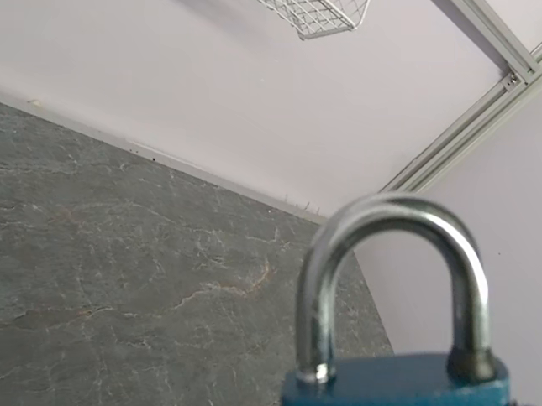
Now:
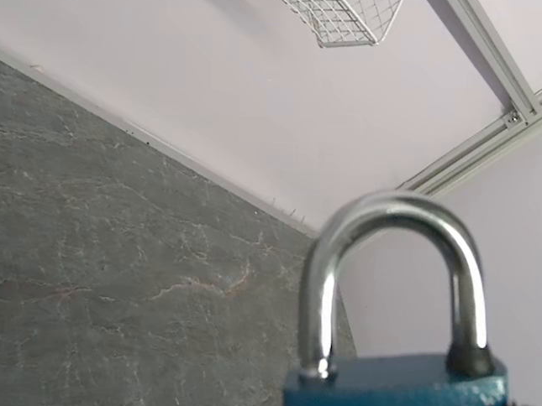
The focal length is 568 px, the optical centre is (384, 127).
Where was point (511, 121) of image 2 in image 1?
[510, 83]
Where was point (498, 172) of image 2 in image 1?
[504, 136]
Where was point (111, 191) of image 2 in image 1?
[121, 211]
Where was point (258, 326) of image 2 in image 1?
[283, 320]
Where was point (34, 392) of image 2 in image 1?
out of view
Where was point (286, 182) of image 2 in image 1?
[296, 177]
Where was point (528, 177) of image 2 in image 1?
[534, 136]
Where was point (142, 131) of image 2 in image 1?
[145, 148]
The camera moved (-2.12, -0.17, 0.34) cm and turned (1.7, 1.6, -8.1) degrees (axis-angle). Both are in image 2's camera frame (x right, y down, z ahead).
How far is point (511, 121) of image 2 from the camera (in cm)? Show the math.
Same point in image 1: (510, 83)
Lens distortion: small
Without the rotation = (510, 83) rotated by (-1.7, -1.6, 8.1) degrees = (497, 117)
Parallax in x = 497 - 511 = -14 px
Pixels from centre = 497 - 384 = 113 px
Depth = (focal length * move right - pixels from centre * move ahead) / parallax = (568 * (-2.12) - 113 * 0.34) / (-14) = (-1204.16 - 38.42) / (-14) = -1242.58 / (-14) = 88.8 cm
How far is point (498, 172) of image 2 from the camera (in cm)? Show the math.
Same point in image 1: (504, 136)
Lens distortion: small
Without the rotation = (504, 136) rotated by (-1.7, -1.6, 8.1) degrees = (484, 168)
Parallax in x = 484 - 498 = -14 px
Pixels from centre = 484 - 384 = 100 px
Depth = (focal length * move right - pixels from centre * move ahead) / parallax = (568 * (-2.12) - 100 * 0.34) / (-14) = (-1204.16 - 34) / (-14) = -1238.16 / (-14) = 88.4 cm
